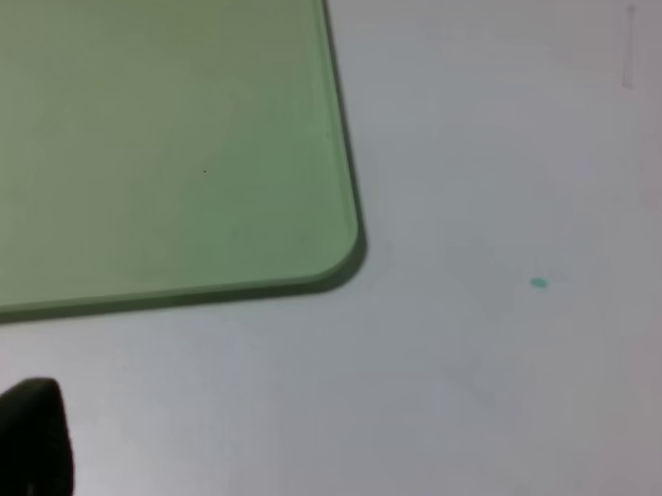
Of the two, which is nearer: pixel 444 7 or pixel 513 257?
pixel 513 257

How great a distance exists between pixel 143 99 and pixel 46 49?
0.272ft

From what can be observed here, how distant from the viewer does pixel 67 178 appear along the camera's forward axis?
443 mm

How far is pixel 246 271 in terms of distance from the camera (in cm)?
40.7

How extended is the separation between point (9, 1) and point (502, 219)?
1.230 ft

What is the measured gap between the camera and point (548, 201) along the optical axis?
0.435 m

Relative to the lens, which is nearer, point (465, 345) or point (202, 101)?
point (465, 345)

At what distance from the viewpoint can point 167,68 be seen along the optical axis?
1.614ft

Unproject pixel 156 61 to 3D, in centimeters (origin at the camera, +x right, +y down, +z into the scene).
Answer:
(-11.6, -12.4, 49.6)

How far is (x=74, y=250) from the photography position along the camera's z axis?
416 millimetres

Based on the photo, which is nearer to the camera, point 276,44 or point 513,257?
point 513,257

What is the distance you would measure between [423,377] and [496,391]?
3.7 centimetres

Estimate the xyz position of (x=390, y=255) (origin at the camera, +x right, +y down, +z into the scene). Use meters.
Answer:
(0.034, 0.004, 0.416)

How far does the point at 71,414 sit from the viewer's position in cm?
36.6

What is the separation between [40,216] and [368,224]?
188 mm

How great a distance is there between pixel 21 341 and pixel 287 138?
190 millimetres

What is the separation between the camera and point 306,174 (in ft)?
1.456

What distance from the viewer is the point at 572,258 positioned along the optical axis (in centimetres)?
41.4

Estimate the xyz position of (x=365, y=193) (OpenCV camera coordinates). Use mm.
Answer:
(20, -33, 440)

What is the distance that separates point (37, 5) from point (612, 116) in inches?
15.68

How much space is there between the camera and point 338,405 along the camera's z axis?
0.369 m
